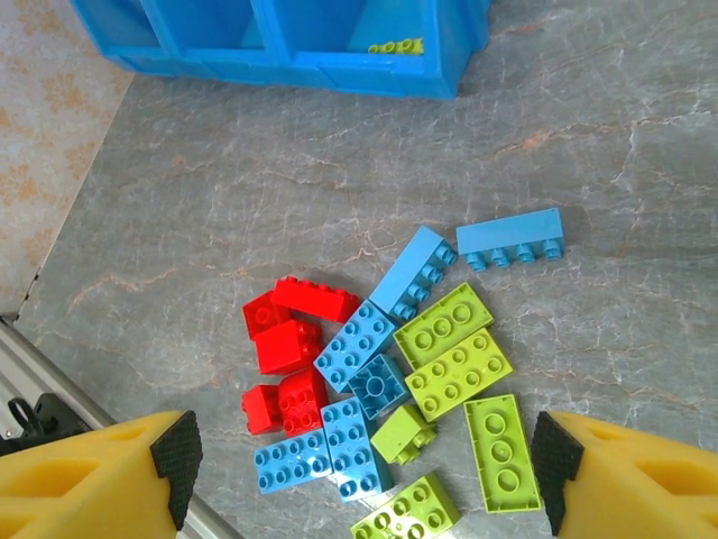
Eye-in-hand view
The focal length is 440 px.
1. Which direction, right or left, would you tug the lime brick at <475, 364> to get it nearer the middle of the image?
left
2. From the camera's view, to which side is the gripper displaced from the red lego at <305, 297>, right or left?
right
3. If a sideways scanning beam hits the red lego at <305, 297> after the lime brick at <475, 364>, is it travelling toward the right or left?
left
